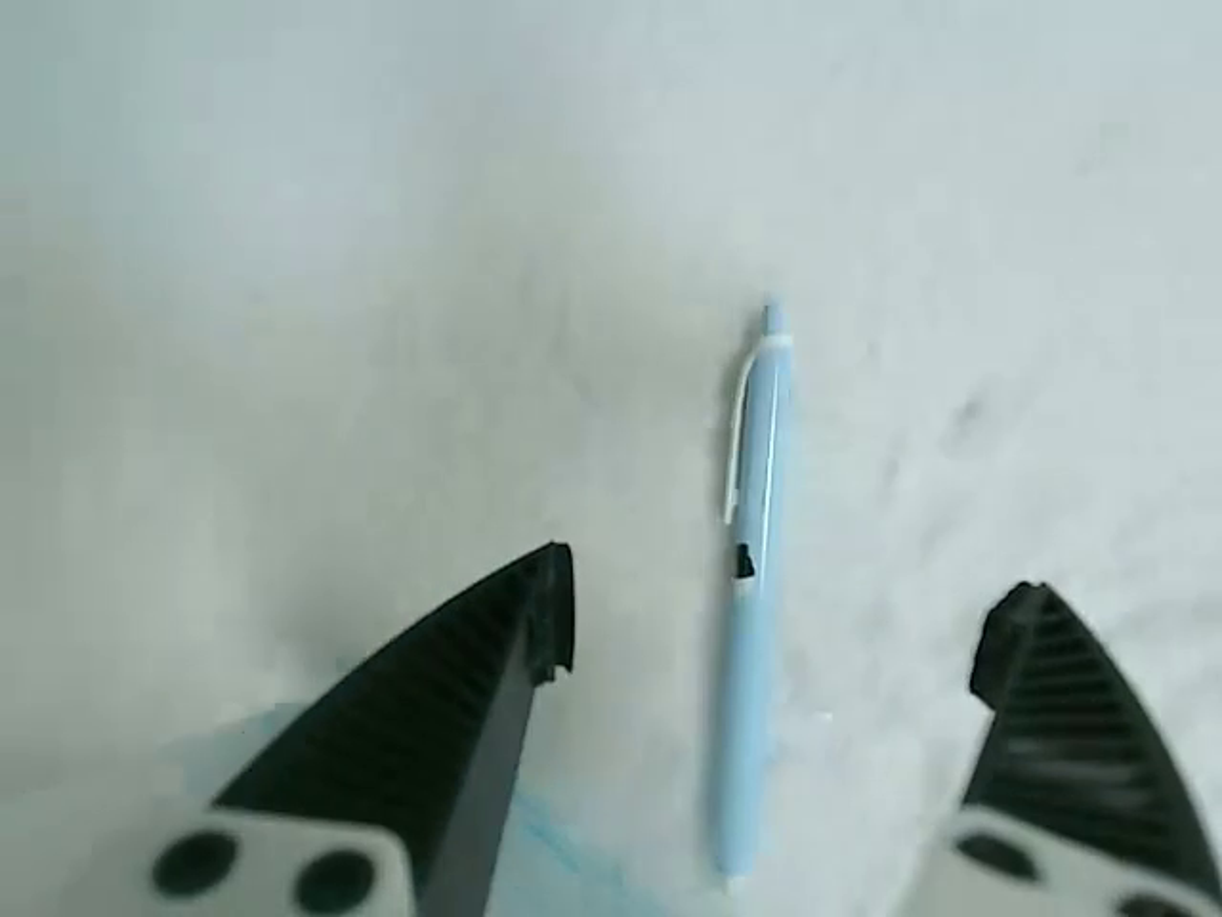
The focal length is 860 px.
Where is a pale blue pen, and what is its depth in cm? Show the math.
Location: (749, 633)
Endpoints: (729, 878), (768, 302)
Span in pixels = √((768 - 729)² + (878 - 302)²) = 577 px
True span ≈ 15.9 cm
Distance = focal length · true span / span in pixels = 860 · 15.9 / 577 = 23.7 cm
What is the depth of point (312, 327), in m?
0.30
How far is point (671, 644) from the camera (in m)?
0.24
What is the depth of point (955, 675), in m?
0.23
